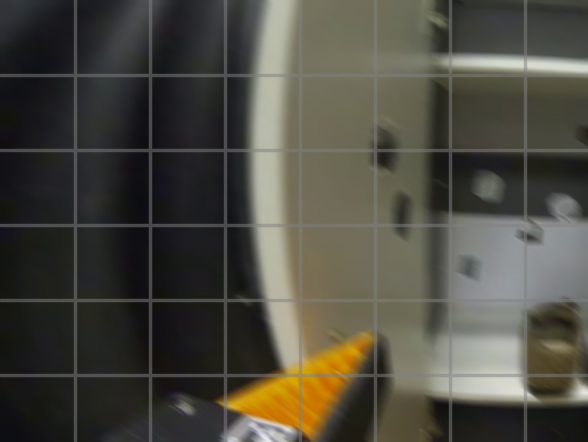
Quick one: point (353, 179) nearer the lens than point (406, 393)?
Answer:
Yes.
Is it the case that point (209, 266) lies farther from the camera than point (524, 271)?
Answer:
Yes.
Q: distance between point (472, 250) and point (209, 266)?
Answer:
Approximately 51.8 cm.
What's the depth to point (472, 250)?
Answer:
Approximately 63.2 cm.
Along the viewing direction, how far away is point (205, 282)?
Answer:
Approximately 78.2 cm.
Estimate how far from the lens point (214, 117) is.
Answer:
Approximately 76.9 cm.
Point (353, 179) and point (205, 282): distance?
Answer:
Approximately 63.9 cm.
